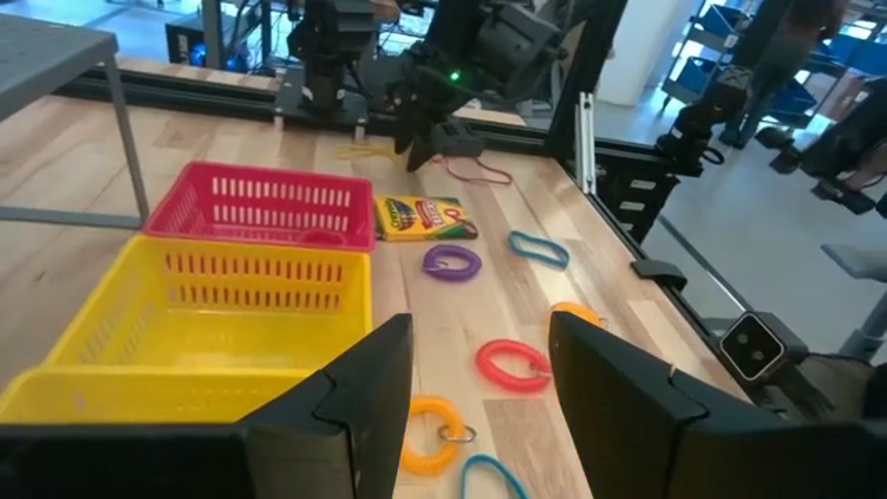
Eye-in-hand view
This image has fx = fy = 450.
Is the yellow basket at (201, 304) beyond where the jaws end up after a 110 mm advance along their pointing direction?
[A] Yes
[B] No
[A] Yes
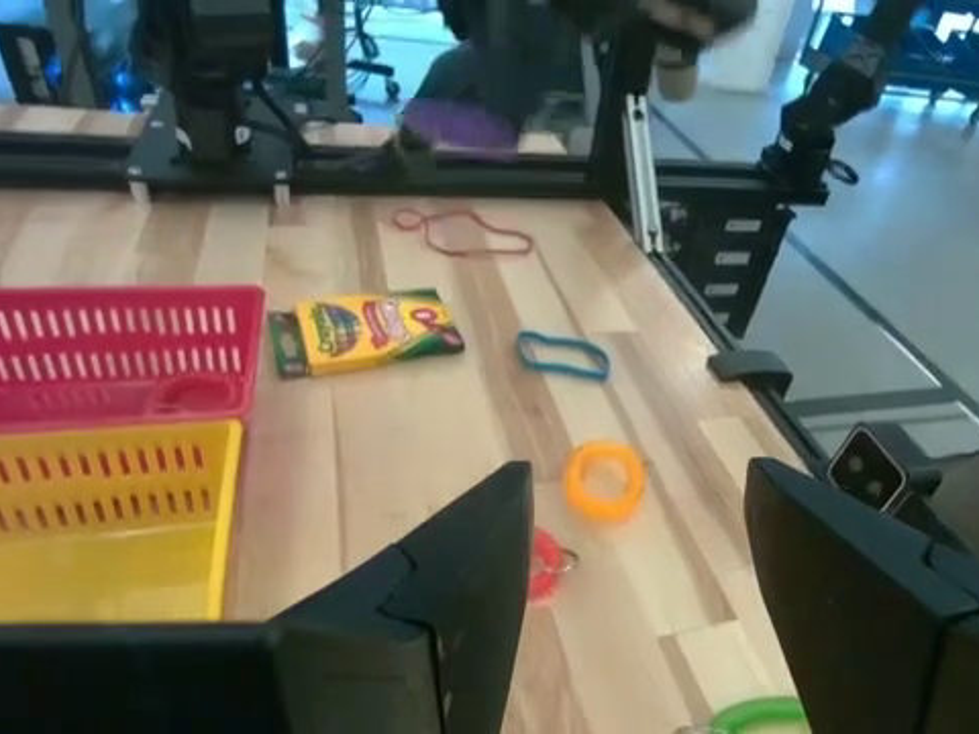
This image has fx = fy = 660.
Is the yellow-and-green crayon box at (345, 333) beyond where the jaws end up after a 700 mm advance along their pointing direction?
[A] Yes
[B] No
[B] No
